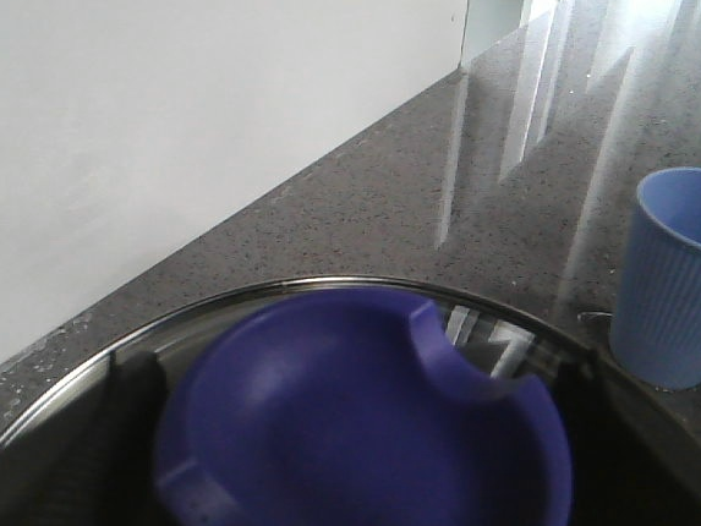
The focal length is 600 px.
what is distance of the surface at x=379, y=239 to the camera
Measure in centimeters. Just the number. 44.7
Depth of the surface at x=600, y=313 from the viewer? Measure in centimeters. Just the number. 39.5
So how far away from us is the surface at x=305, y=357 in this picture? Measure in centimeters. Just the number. 10.7
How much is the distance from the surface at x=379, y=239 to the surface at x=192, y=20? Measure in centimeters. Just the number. 19.7
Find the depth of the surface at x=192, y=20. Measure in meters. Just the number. 0.330
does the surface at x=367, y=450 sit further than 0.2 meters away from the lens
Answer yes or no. no
